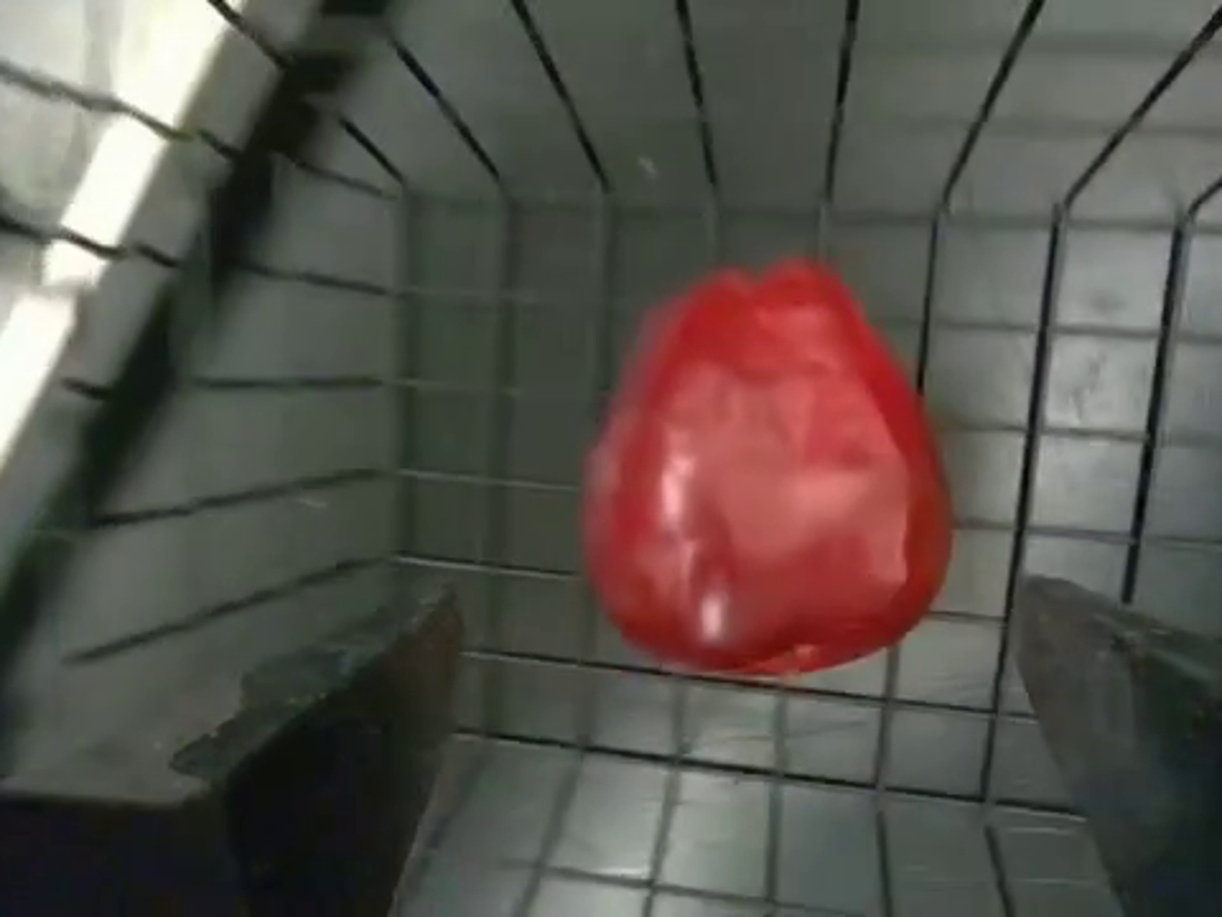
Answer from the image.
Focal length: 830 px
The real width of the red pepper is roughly 2.7 inches.
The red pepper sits 5.8 inches from the camera.
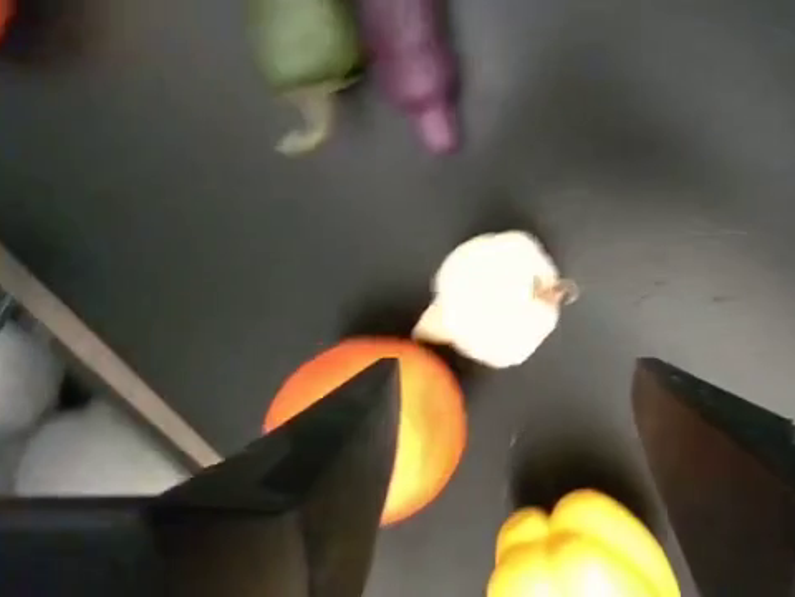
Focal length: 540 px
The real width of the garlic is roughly 1.8 inches.
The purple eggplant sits 6.8 inches from the camera.
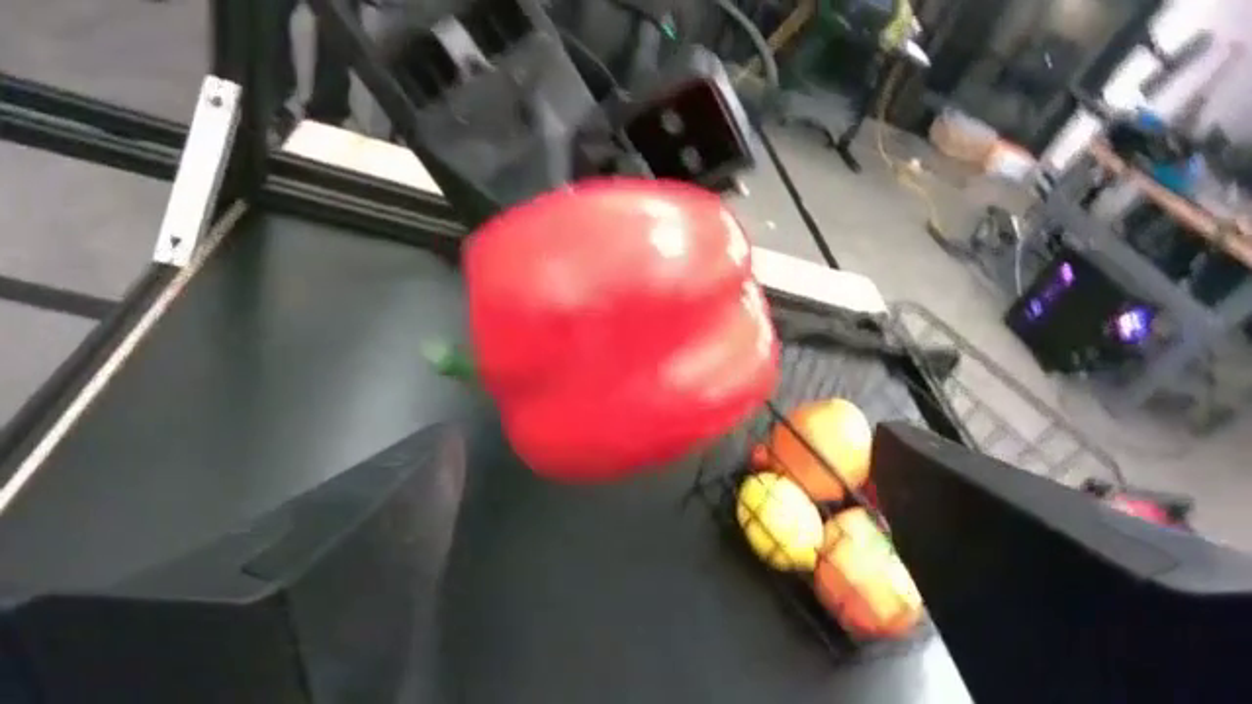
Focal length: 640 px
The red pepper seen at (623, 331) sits 5.7 inches from the camera.
